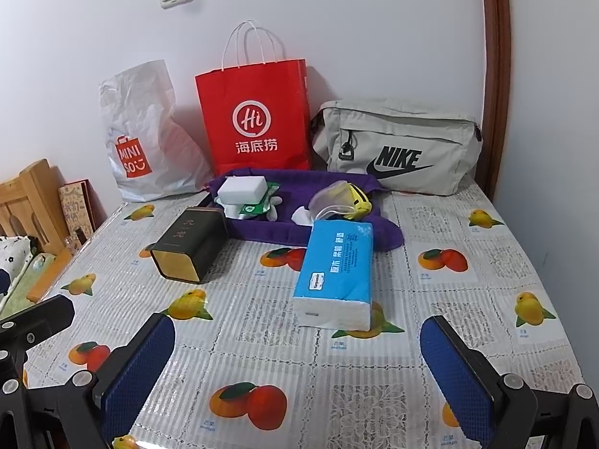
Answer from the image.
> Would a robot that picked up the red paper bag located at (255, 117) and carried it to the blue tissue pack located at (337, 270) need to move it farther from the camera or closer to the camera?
closer
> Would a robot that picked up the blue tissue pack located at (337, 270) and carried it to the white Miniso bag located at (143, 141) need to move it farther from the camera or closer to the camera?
farther
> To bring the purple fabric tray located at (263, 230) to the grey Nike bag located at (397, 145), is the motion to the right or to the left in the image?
right
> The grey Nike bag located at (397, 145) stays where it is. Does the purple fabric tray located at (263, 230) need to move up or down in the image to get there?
up
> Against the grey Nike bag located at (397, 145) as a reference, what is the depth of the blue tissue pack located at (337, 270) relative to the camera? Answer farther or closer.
closer
